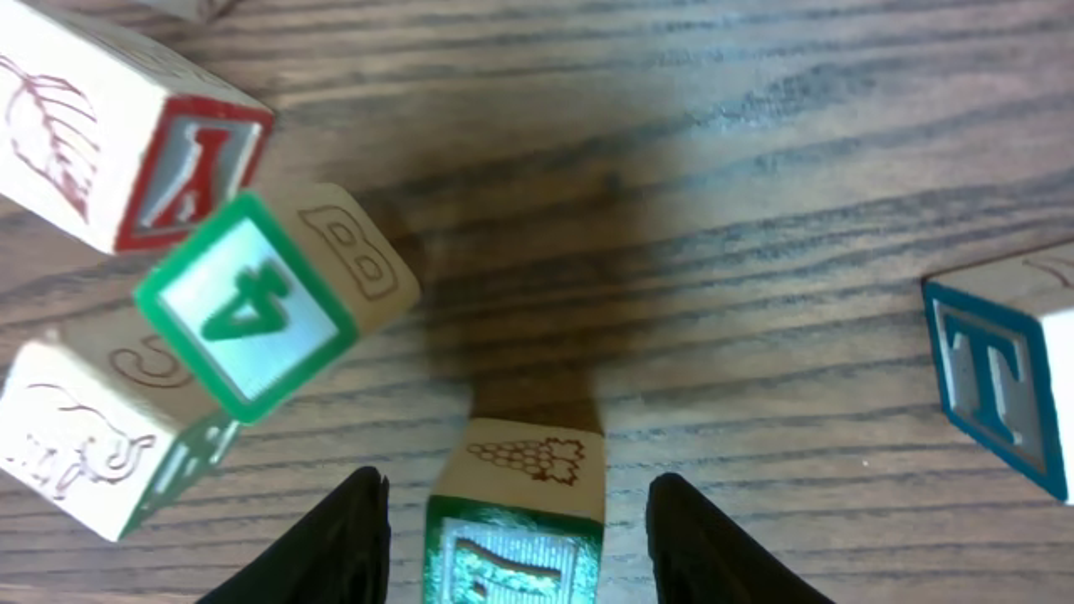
> Check the length of the separate green-topped cube located at x=259, y=304. [centimetres] Use a full sentence.
Measured along its longest side, the separate green-topped cube located at x=259, y=304 is about 4.1 centimeters.
> Tell me the width of the separate green-topped cube located at x=259, y=304 in the real world. [centimetres] Use a full sentence.
A grasp on the separate green-topped cube located at x=259, y=304 requires a jaw opening of about 2.9 centimeters.
> How much distance separates the camera from the green-bordered cube located at x=516, y=502 in centimetres? Use a full sentence.
Measured from the camera, the green-bordered cube located at x=516, y=502 is 8.9 centimeters away.
> How far apart, point to point, are the separate green-topped cube located at x=259, y=304 and the green-bordered cube located at x=516, y=502 in centimetres? Use a full sentence.
The estimated distance from the green-bordered cube located at x=516, y=502 to the separate green-topped cube located at x=259, y=304 is 5.2 centimeters.
